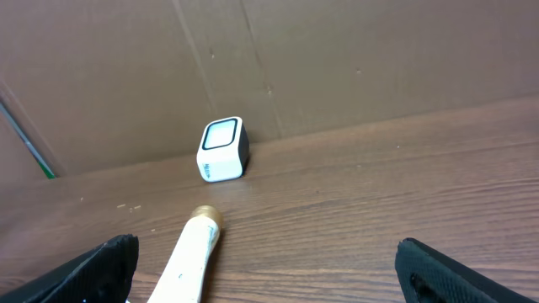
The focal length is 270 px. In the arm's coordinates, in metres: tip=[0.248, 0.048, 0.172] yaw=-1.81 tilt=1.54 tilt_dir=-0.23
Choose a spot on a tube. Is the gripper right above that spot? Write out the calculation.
Tube: at (178, 287)
Spot straight below the gripper: below the image
Error right in the image ≈ -0.143 m
Error up in the image ≈ 0.124 m
Image right, in the arm's axes = (cos(yaw), sin(yaw)) = (cos(-1.81), sin(-1.81)) = (-0.237, -0.972)
Image up, in the arm's axes = (-sin(yaw), cos(yaw)) = (0.972, -0.237)
Move = error right × image right + error up × image up = -0.143 × (-0.237, -0.972) + 0.124 × (0.972, -0.237) = (0.154, 0.110) m
Target = tip + move = (0.248, 0.048) + (0.154, 0.110) = (0.402, 0.158) m
Length of the move = √(0.154² + 0.110²) = 0.189 m
Lined up (within 0.02 m)? 0.189 ≥ 0.02, so no
